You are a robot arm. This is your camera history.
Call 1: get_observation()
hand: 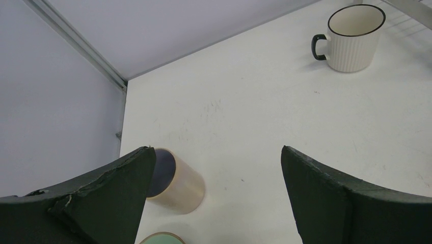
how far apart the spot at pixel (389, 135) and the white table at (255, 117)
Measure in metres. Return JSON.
{"result_m": 0.241}

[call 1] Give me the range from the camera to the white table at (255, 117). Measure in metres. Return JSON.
{"result_m": 0.487}

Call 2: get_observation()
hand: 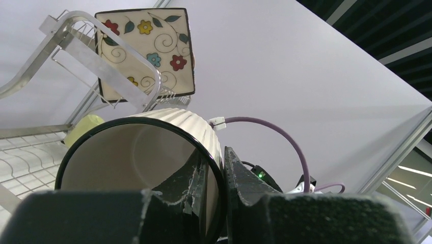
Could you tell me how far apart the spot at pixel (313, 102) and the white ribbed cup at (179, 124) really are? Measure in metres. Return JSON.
{"result_m": 0.701}

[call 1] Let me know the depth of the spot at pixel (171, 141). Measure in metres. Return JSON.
{"result_m": 0.538}

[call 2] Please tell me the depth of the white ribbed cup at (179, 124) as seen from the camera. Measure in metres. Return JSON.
{"result_m": 0.118}

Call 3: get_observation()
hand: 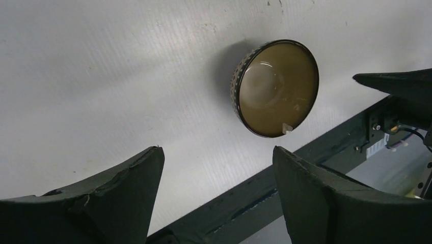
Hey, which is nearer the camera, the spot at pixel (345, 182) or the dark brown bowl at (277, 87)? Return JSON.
{"result": "spot at pixel (345, 182)"}

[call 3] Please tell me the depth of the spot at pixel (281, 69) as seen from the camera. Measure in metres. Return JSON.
{"result_m": 0.293}

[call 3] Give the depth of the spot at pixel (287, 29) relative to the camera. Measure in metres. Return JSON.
{"result_m": 0.299}

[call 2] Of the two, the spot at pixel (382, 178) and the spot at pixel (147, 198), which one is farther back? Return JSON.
{"result": "spot at pixel (382, 178)"}

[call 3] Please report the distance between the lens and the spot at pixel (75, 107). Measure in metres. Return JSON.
{"result_m": 0.229}

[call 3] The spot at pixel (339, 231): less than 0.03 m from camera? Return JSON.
{"result": false}

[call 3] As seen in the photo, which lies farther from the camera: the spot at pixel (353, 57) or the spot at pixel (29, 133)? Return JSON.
{"result": "spot at pixel (353, 57)"}

